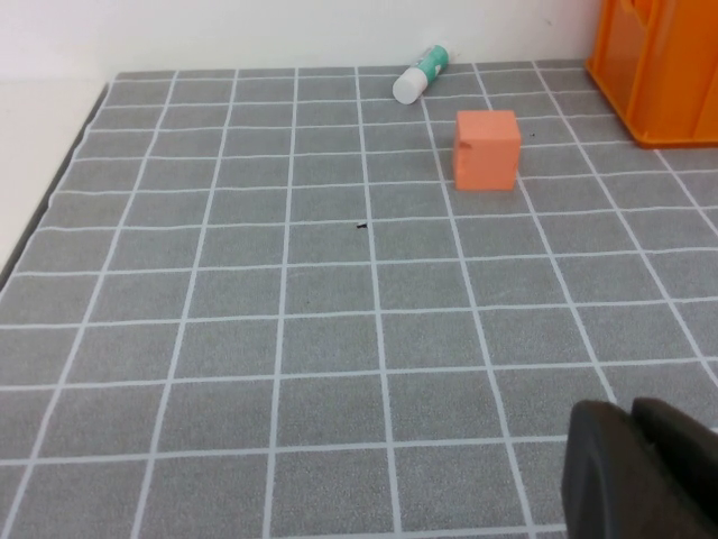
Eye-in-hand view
<question>Quick one: depth of the holder at pixel (662, 67)?</question>
<answer>0.43m</answer>
<question>Kindly provide the distance between the orange cube at pixel (488, 149) and the holder at pixel (662, 67).</question>
<answer>0.13m</answer>
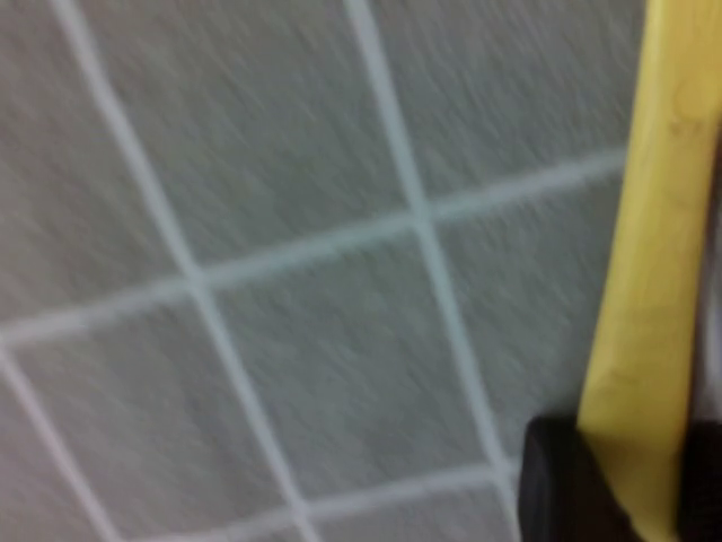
<question>Quick one: depth of the surface at (646, 508)?</question>
<answer>0.12m</answer>
<question>Kindly provide the distance between the surface at (580, 349) and the surface at (341, 80).</question>
<answer>0.06m</answer>
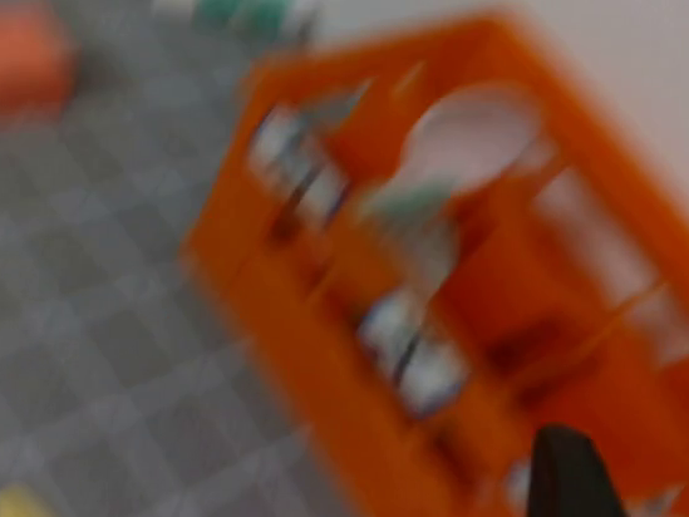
<question>Quick one: depth of the holder at pixel (336, 334)?</question>
<answer>0.29m</answer>
<question>Kindly provide the distance between the holder at pixel (336, 334) and the surface at (224, 477).</question>
<answer>0.08m</answer>
